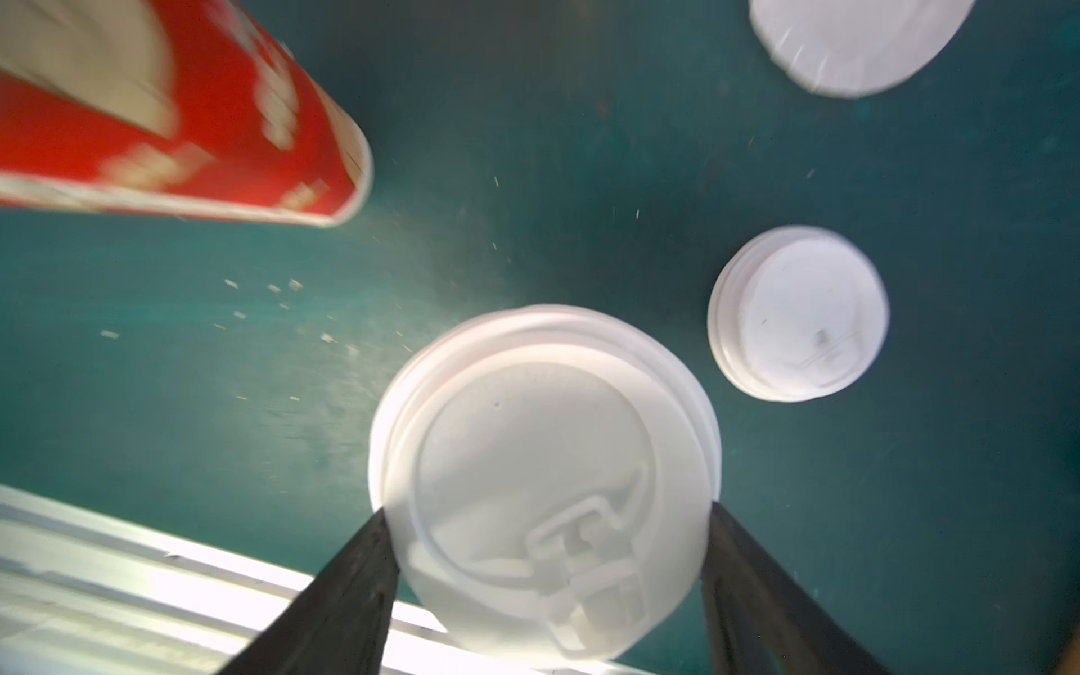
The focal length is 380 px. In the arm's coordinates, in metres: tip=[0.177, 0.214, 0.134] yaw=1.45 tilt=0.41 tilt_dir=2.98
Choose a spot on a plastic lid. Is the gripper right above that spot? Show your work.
Plastic lid: pixel (527, 433)
Where the gripper would land: (541, 538)
Error right in the image ≈ -0.003 m
Error up in the image ≈ 0.028 m
Image right, in the arm's axes = (cos(yaw), sin(yaw)) = (cos(1.45), sin(1.45)) = (0.121, 0.993)
Image up, in the arm's axes = (-sin(yaw), cos(yaw)) = (-0.993, 0.121)
Move = error right * image right + error up * image up = -0.003 * (0.121, 0.993) + 0.028 * (-0.993, 0.121) = (-0.028, 0.000) m
New position = tip + move = (0.177, 0.214) + (-0.028, 0.000) = (0.149, 0.214) m
Distance to move = sqrt((-0.028)^2 + 0.000^2) = 0.028 m
Lined up (within 0.02 m)? 0.028 >= 0.02, so no
